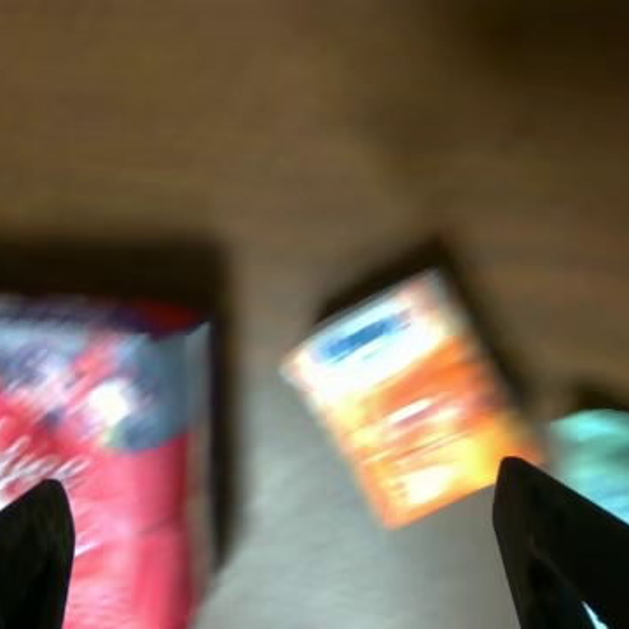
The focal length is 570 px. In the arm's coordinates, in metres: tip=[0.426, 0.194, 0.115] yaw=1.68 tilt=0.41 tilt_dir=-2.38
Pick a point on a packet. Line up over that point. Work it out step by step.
Packet: pixel (393, 374)
Going straight down, the gripper lands at: (341, 387)
Offset right in the picture ≈ 0.017 m
Offset up in the picture ≈ 0.005 m
Picture right, in the arm's axes = (cos(yaw), sin(yaw)) = (cos(1.68), sin(1.68)) = (-0.109, 0.994)
Picture up, in the arm's axes = (-sin(yaw), cos(yaw)) = (-0.994, -0.109)
Move = offset right × picture right + offset up × picture up = 0.017 × (-0.109, 0.994) + 0.005 × (-0.994, -0.109) = (-0.007, 0.016) m
Goal = tip + move = (0.426, 0.194) + (-0.007, 0.016) = (0.419, 0.210) m
Distance to move = √((-0.007)² + 0.016²) = 0.017 m
Already lined up (within 0.02 m)? 0.017 < 0.02, so yes
